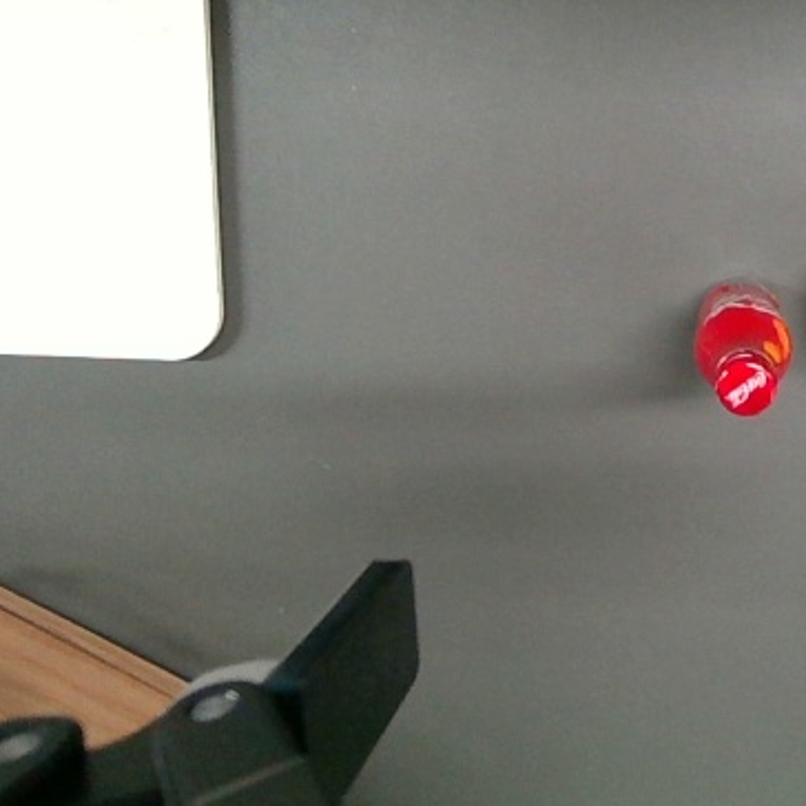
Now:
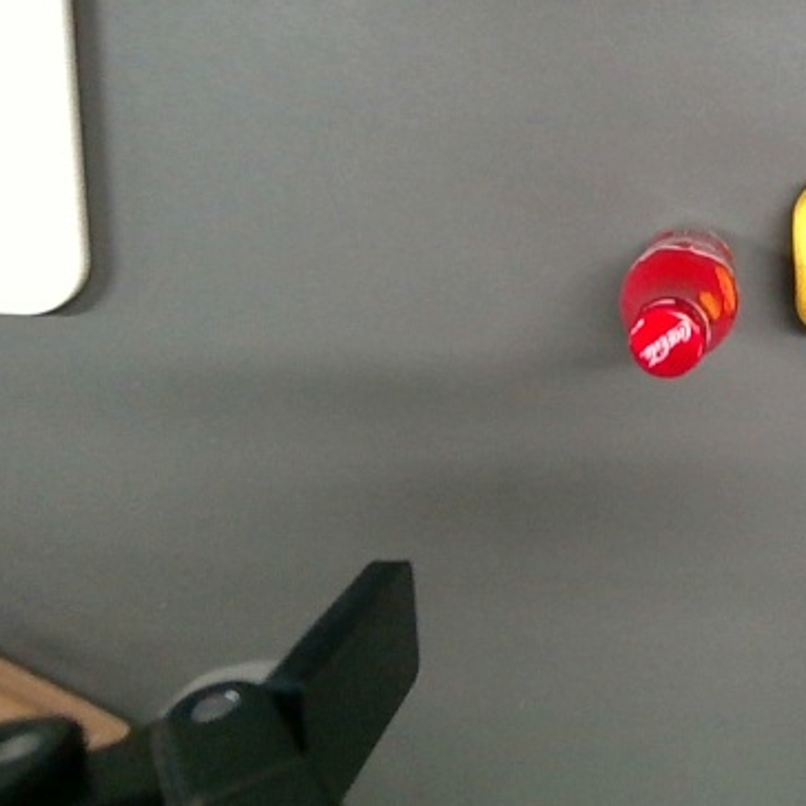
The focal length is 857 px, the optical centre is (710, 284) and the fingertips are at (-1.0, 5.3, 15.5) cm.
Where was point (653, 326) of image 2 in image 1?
[735, 376]
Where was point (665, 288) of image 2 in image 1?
[738, 342]
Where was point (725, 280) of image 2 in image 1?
[781, 330]
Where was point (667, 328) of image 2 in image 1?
[746, 377]
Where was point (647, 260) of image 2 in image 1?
[718, 316]
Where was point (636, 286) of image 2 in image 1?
[713, 339]
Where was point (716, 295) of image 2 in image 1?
[776, 344]
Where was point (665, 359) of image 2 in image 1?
[745, 401]
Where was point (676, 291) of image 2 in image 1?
[747, 343]
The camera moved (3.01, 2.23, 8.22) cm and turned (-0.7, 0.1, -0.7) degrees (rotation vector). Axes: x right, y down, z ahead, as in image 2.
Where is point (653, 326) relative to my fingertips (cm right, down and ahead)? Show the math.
In image 1: (735, 376)
Lens distortion: small
Without the rotation = (735, 376) rotated by (0.7, -0.1, 0.7) degrees = (732, 366)
Parallax in x = 732 − 653 = 79 px
Pixels from centre = 732 − 710 = 22 px
Depth = (focal length × move right − pixels from centre × move ahead) / parallax = (857 × 3.01 − 22 × 8.22) / 79 = (2579.57 − 180.84) / 79 = 2398.73 / 79 = 30.4 cm
Right of the camera = (x − centre x) × depth / focal length = (653 − 710) × 30.4 / 857 = -2.0 cm
Down from the camera = (y − centre y) × depth / focal length = (326 − 284) × 30.4 / 857 = 1.5 cm
From the fingertips = (right, down, depth) − fingertips = (-2.0, 1.5, 30.4) − (-1.0, 5.3, 15.5) = (-1.0, -3.8, 14.9) cm
Between the fingers? no
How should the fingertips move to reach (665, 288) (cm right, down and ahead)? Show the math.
In image 1: (738, 342)
Lens distortion: small
Without the rotation = (738, 342) rotated by (0.7, -0.1, 0.7) degrees = (736, 332)
Parallax in x = 736 − 665 = 71 px
Pixels from centre = 736 − 710 = 26 px
Depth = (focal length × move right − pixels from centre × move ahead) / parallax = (857 × 3.01 − 26 × 8.22) / 71 = (2579.57 − 213.72) / 71 = 2365.85 / 71 = 33.3 cm
Right of the camera = (x − centre x) × depth / focal length = (665 − 710) × 33.3 / 857 = -1.7 cm
Down from the camera = (y − centre y) × depth / focal length = (288 − 284) × 33.3 / 857 = 0.2 cm
From the fingertips = (right, down, depth) − fingertips = (-1.7, 0.2, 33.3) − (-1.0, 5.3, 15.5) = (-0.7, -5.1, 17.8) cm
Between the fingers? no
